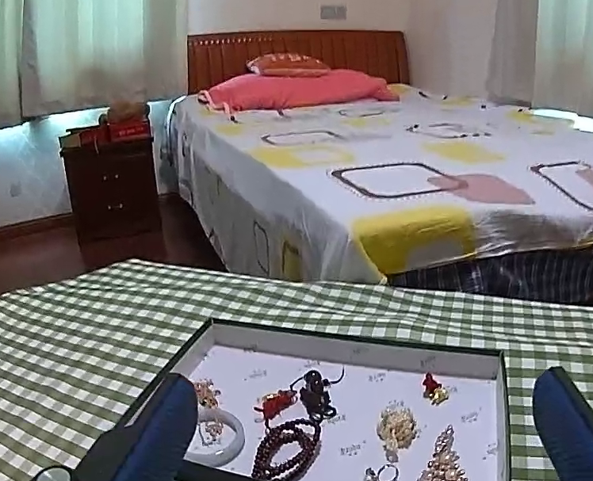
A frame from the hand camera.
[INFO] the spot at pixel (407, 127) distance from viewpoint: 5.1 ft
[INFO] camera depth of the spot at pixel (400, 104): 7.2 ft
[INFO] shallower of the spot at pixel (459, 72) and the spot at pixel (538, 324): the spot at pixel (538, 324)
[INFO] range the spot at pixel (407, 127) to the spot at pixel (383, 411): 4.2 ft
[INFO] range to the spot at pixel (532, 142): 4.4 ft
